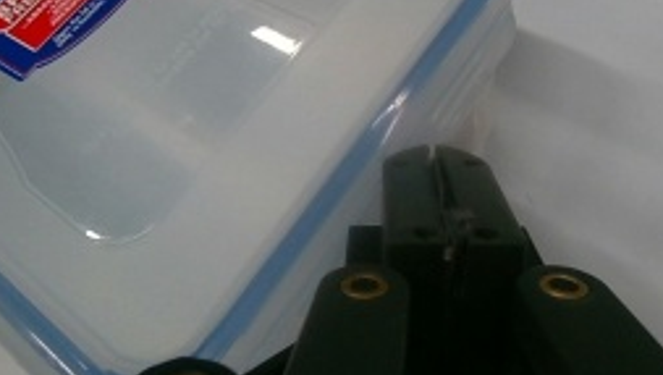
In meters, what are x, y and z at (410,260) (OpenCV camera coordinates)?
(0.011, 0.010, 0.078)

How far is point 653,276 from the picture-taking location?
143 mm

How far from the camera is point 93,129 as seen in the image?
183 millimetres

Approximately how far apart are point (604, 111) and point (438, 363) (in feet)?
0.393

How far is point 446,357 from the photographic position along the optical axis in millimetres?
79

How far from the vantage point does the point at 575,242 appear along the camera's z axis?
0.152 m

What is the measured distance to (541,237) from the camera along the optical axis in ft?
0.508

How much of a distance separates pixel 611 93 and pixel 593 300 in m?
0.122

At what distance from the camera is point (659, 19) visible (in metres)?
0.175

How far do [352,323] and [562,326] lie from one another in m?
0.024

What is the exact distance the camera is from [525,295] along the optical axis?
70 mm

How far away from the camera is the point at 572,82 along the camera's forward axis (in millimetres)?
173

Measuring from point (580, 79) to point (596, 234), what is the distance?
0.171ft

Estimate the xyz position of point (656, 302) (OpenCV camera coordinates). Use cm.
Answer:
(8.3, 2.9, 13.9)

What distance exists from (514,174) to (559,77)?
38 millimetres

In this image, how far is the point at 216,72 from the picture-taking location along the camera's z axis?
183 mm

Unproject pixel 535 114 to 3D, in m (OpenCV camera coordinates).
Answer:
(0.063, -0.023, 0.172)
